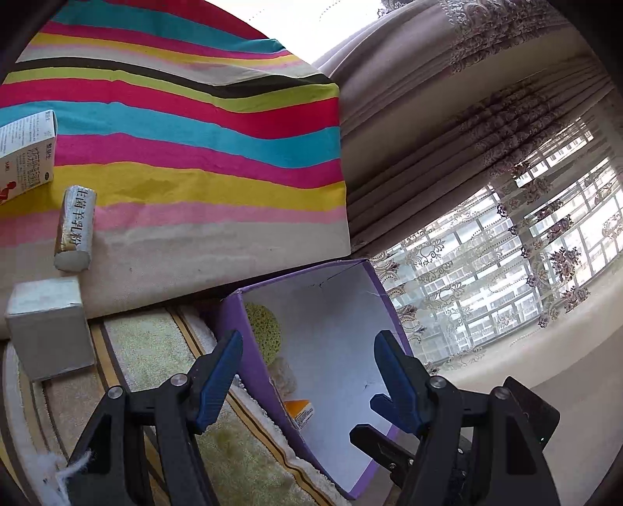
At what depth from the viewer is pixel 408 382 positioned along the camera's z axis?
0.076 metres

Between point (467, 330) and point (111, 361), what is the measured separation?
1.227 m

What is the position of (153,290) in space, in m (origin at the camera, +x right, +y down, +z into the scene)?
(-0.103, 0.014, 0.136)

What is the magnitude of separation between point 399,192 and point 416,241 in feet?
0.894

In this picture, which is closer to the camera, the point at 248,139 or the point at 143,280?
the point at 143,280

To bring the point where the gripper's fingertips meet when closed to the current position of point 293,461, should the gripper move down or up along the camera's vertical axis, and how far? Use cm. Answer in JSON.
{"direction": "down", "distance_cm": 9.0}

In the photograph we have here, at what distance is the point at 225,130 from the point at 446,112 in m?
0.857

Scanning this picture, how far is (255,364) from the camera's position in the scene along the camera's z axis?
0.171m

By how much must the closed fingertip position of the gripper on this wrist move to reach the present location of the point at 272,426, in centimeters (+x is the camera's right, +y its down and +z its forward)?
(-2.3, 7.2, 0.7)

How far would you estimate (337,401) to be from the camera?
36.3 centimetres

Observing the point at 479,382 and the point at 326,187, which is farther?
the point at 479,382

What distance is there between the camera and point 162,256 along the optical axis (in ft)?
0.498

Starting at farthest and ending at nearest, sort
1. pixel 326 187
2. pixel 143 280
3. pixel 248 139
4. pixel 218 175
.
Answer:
pixel 326 187, pixel 248 139, pixel 218 175, pixel 143 280

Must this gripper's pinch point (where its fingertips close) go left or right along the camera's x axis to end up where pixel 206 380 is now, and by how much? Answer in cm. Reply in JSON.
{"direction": "left", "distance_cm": 3.7}

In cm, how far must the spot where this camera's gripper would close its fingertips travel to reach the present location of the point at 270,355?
15.6

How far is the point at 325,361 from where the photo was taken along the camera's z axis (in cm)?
38.9

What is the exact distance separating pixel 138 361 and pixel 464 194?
1.039m

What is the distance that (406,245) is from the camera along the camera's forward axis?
1.063 meters

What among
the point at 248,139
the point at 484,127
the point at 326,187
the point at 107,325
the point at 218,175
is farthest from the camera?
the point at 484,127

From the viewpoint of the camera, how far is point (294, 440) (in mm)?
156

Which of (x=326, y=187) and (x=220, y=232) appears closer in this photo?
(x=220, y=232)

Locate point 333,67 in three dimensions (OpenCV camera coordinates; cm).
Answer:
(5.7, -42.7, 37.4)

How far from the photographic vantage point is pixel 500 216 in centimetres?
78.4

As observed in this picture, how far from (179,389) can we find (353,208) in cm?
103.0

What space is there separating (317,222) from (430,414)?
0.324m

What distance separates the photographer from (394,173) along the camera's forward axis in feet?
2.978

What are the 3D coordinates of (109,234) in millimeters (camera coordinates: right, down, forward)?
(-135, -24, 123)
